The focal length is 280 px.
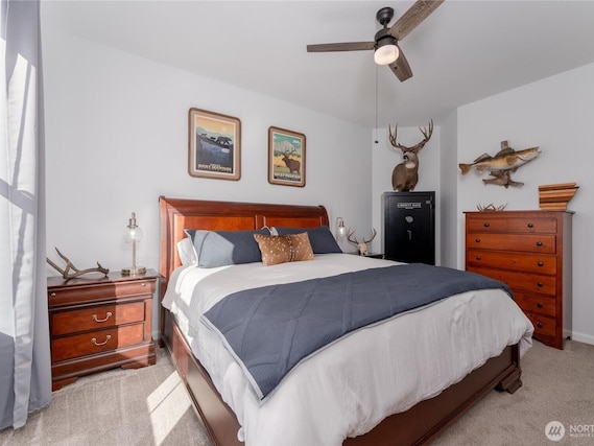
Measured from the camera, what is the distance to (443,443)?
57.2 inches

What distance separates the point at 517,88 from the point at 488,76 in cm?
57

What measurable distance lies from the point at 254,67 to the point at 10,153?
83.6 inches

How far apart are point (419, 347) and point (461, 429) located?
76 centimetres

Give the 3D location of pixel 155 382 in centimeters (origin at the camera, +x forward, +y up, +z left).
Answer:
(209, -117, 104)

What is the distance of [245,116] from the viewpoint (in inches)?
134

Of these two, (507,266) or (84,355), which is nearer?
(84,355)

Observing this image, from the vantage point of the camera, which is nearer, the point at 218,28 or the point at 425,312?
the point at 425,312

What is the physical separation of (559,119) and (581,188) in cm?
80

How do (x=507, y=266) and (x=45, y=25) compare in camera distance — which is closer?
(x=45, y=25)

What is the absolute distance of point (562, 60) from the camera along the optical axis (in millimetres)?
2685

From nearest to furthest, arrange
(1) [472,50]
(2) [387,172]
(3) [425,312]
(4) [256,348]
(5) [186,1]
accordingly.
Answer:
1. (4) [256,348]
2. (3) [425,312]
3. (5) [186,1]
4. (1) [472,50]
5. (2) [387,172]

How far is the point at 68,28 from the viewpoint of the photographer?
2.41m

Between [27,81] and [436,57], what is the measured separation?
10.5 feet

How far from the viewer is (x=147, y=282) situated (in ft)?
7.66

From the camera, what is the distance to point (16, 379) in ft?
5.30

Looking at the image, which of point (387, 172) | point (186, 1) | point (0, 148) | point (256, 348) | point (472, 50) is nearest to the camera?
point (256, 348)

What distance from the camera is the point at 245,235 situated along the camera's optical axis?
274cm

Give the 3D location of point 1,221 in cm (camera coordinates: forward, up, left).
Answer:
(159, 1, 162)

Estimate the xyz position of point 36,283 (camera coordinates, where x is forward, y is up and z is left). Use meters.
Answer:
(1.73, -0.36, 1.56)

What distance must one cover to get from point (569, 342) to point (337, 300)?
10.2 feet

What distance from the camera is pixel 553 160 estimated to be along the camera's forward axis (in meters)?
3.00

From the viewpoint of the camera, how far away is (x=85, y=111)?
2.53 metres
